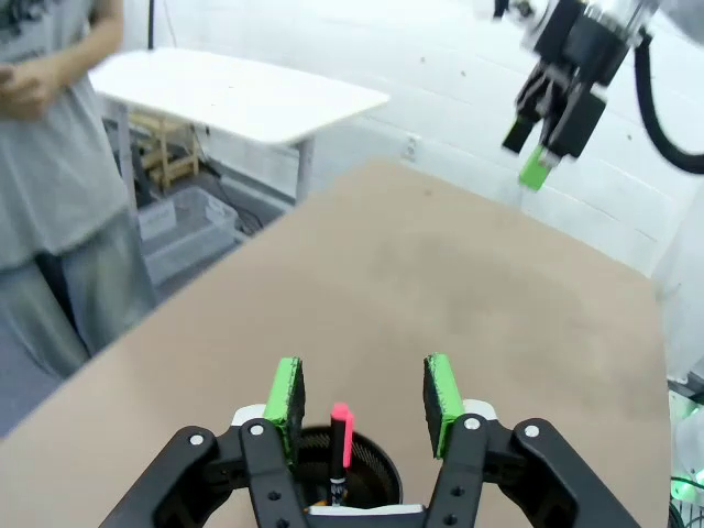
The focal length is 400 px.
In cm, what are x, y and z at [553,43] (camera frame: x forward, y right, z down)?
(27.0, 17.2, -19.2)

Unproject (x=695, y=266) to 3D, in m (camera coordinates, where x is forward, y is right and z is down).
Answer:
(1.221, 1.441, -0.012)

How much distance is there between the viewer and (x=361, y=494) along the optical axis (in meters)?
0.230

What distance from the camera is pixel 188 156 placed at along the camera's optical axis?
2.168 metres

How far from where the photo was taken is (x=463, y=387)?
14.51 inches

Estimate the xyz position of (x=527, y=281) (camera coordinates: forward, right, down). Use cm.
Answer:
(51.5, 24.3, 1.6)

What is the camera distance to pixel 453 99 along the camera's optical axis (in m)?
1.474

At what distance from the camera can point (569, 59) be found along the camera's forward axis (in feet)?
0.888

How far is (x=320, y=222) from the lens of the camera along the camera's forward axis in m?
0.550

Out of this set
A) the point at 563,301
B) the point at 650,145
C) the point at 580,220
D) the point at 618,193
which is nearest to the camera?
the point at 563,301

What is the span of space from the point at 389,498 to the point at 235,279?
1.004 ft

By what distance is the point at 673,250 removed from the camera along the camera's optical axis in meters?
1.259

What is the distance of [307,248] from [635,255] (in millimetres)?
1516

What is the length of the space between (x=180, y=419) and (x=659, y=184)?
166.4 cm

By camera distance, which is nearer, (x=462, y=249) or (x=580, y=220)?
(x=462, y=249)

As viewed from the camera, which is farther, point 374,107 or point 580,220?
point 580,220

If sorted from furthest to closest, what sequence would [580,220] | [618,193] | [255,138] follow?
[580,220]
[618,193]
[255,138]

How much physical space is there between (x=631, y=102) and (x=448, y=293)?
4.226 feet

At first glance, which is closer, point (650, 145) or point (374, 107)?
point (374, 107)

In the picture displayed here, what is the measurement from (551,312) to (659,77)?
4.121ft

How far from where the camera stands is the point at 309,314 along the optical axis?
0.418 metres

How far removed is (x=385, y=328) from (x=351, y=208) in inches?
9.24

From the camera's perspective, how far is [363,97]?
1.091m
